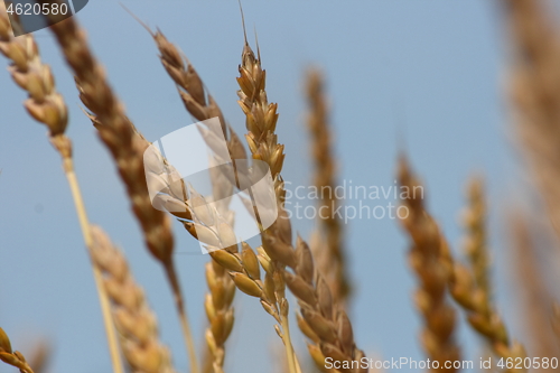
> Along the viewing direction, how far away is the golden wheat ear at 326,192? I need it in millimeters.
Approximately 379mm.
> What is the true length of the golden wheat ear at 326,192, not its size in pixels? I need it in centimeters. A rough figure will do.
Approximately 9cm.
